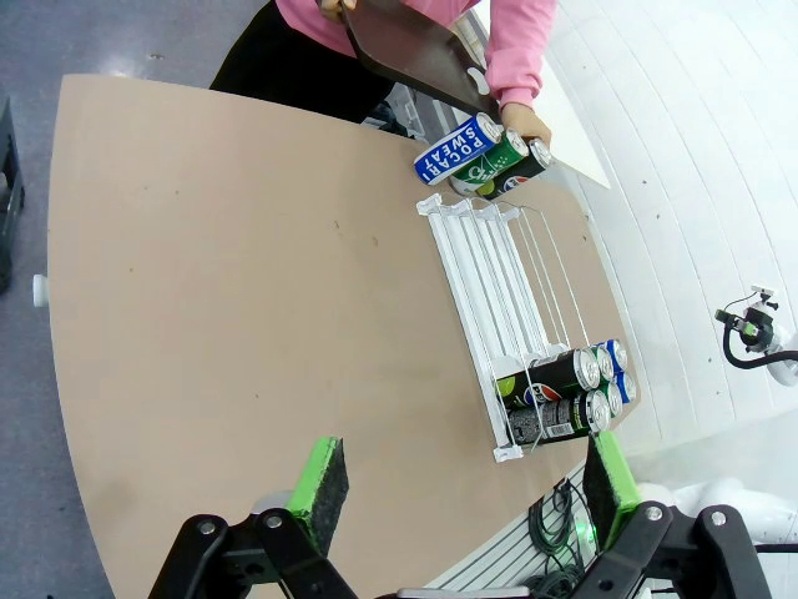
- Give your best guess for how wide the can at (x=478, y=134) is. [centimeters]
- approximately 4.8 cm
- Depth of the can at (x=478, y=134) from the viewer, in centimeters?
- approximately 58.9 cm
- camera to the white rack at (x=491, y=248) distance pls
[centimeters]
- approximately 72.5 cm
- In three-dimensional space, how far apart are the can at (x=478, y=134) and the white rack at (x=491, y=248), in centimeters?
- approximately 20.3 cm
